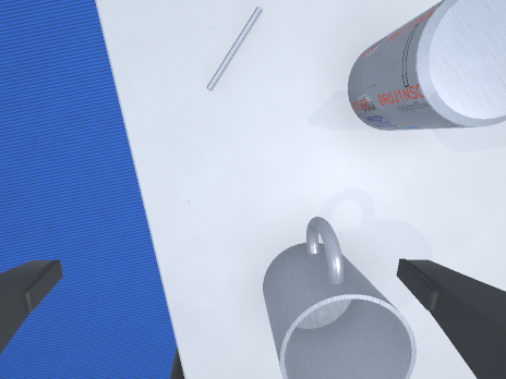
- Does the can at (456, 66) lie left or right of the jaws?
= right
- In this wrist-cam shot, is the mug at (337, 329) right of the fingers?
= Yes
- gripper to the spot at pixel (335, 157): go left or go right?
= right
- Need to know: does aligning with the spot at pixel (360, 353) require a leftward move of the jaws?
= No
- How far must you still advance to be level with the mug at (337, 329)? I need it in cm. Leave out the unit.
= 16.0
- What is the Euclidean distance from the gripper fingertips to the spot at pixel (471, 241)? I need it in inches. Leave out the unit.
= 12.0
